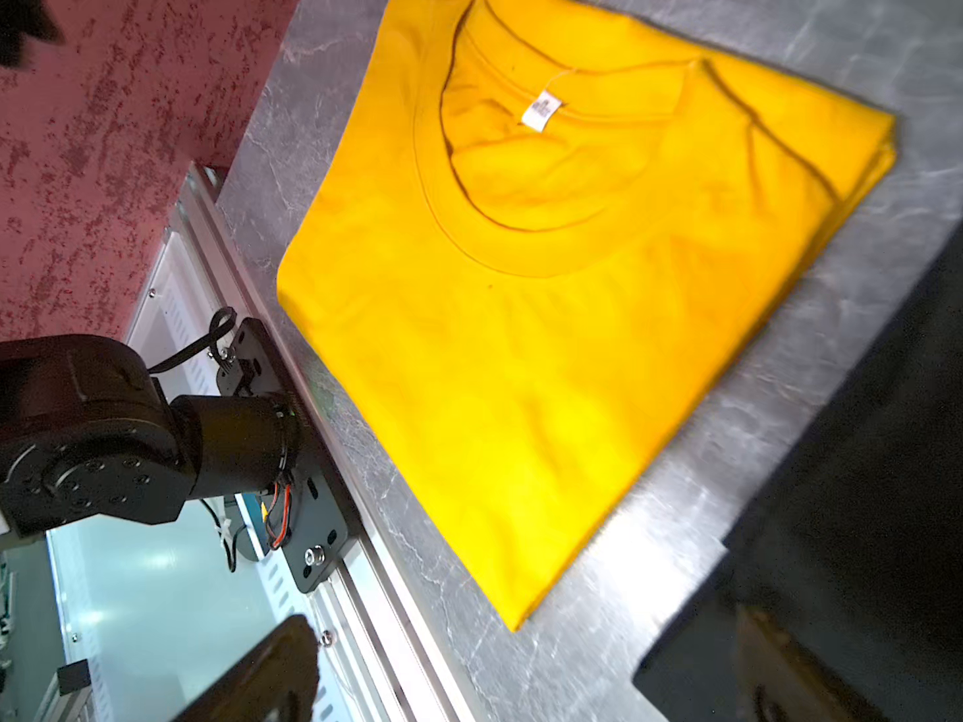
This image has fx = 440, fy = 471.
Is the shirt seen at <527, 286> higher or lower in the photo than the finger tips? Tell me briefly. In the photo, the shirt seen at <527, 286> appears higher than the finger tips.
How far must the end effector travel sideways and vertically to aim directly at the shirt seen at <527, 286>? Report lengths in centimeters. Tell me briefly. It needs 0.3 cm right and 3.3 cm up.
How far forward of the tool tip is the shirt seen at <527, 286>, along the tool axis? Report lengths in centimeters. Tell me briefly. 15.6 cm or so.
